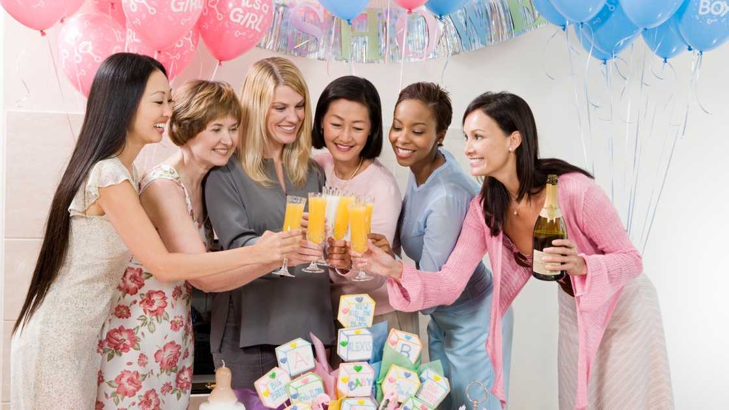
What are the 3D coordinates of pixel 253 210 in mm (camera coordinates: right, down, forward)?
(-385, 19, 2373)

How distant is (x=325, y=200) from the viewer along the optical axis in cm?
210

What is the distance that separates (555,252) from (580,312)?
29 centimetres

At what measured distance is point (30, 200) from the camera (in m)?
3.18

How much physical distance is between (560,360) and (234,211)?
132 cm

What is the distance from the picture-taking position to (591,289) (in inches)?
85.0

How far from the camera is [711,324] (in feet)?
12.3

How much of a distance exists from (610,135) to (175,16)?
2329 millimetres

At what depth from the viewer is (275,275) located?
7.88 feet

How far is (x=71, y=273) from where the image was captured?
6.49 ft

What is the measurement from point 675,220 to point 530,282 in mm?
860

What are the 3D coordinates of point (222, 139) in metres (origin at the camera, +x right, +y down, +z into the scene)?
(-0.48, -0.22, 2.29)

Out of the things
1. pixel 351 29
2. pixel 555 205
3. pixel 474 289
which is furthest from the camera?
pixel 351 29

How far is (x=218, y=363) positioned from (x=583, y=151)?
7.48 ft

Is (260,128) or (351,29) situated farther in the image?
(351,29)

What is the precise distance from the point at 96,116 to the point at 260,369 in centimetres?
101

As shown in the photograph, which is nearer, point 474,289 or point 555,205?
point 555,205

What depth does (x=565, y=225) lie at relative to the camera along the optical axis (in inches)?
88.7

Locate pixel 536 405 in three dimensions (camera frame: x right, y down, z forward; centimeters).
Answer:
(95, 111, 379)

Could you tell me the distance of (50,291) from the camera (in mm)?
1983

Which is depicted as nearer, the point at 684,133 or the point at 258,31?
the point at 258,31

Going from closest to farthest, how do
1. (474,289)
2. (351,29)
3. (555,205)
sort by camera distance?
(555,205) → (474,289) → (351,29)

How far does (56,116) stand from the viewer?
3.16 metres
